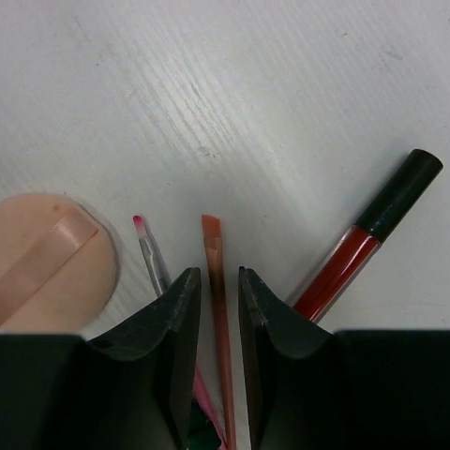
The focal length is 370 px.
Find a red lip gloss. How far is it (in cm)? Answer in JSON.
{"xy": [391, 205], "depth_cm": 14.0}
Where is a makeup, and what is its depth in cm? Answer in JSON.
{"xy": [212, 224], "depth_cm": 14.7}
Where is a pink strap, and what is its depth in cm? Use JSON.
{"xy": [72, 232], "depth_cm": 13.7}
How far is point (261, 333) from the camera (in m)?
0.080
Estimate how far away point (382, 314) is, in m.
0.155
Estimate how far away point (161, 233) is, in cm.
14.8
